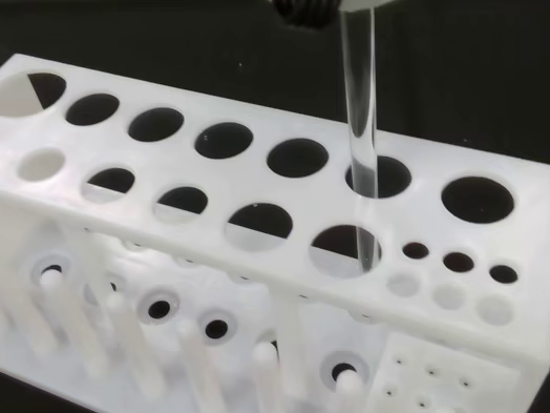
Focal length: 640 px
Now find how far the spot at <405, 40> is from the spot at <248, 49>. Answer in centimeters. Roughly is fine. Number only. 10
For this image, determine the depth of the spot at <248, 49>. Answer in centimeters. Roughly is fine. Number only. 41
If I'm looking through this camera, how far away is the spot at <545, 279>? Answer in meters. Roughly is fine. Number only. 0.18
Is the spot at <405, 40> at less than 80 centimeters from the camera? yes
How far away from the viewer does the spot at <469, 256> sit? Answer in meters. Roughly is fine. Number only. 0.19
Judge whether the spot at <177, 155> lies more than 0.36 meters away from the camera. no
